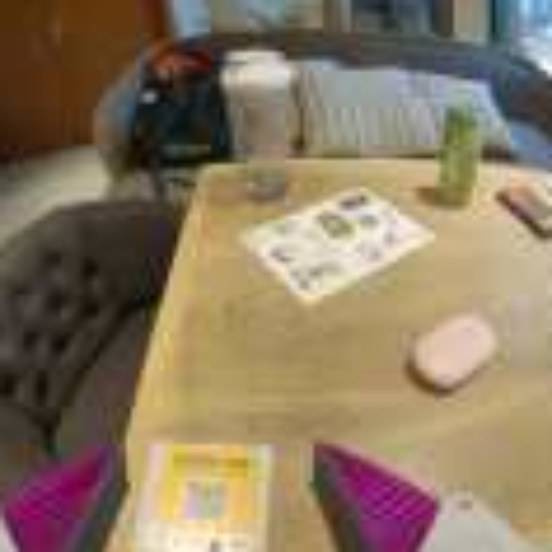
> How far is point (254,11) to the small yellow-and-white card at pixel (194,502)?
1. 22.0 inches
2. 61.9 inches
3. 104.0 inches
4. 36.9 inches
3. 104.0 inches
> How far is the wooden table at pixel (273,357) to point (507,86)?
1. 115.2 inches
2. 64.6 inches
2. 64.6 inches
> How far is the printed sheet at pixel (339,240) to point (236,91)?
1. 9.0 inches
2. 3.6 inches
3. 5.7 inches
1. 9.0 inches
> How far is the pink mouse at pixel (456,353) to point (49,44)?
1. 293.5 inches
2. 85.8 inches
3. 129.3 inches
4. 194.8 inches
3. 129.3 inches
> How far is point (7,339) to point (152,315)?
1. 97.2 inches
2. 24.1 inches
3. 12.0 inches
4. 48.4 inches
3. 12.0 inches
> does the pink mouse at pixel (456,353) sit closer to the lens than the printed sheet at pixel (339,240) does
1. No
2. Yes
2. Yes
